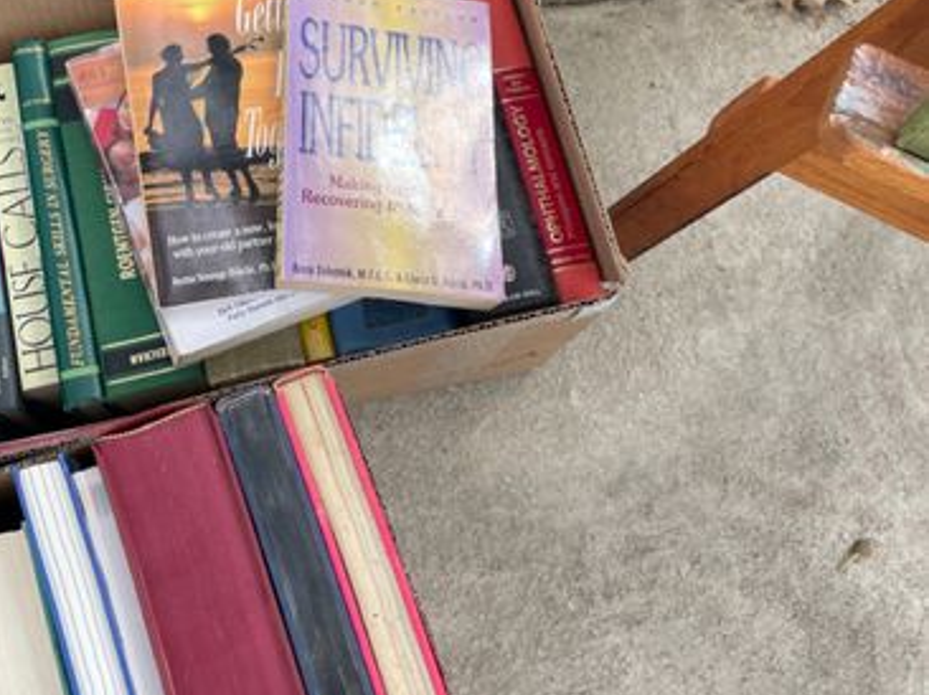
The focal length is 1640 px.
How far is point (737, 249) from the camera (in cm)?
147.1
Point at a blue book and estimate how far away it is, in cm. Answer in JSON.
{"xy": [100, 688], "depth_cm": 94.8}
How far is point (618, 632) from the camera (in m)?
1.363
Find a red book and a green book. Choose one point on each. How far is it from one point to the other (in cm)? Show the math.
Red book: at (222, 648), depth ≈ 93.6 cm
Green book: at (110, 257), depth ≈ 114.6 cm
Difference across the image ≈ 23.5 cm
Depth difference = 114.6 - 93.6 = 21.0 cm
Distance = sqrt(difference across the image^2 + depth difference^2) = sqrt(23.5^2 + 21.0^2) = 31.5 cm
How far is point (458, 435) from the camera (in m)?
1.406
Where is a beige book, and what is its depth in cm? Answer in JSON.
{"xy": [374, 574], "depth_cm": 98.1}
